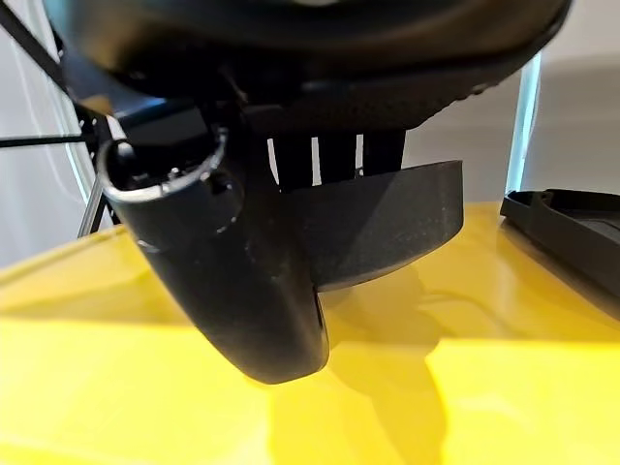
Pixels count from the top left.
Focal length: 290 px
For this photo, is pixel <546, 427> or pixel <248, 220> closer to the camera?
Answer:
pixel <248, 220>
For this photo, is pixel <75, 51> or pixel <286, 367> closer to the camera?
Answer:
pixel <75, 51>
I'd like the distance from the camera to pixel <379, 263>.
Answer:
8.3 cm
the depth at pixel <228, 323>?
Answer:
7.2 cm
Depth of pixel <315, 221> from the viewer?
Answer:
7.7 cm
